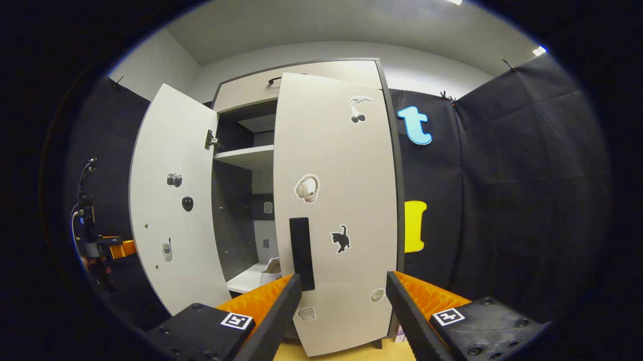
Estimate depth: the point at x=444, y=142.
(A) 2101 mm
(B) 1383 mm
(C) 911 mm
(C)
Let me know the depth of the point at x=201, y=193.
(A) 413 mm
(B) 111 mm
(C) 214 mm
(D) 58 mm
(A)
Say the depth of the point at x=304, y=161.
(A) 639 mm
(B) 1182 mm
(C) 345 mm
(C)
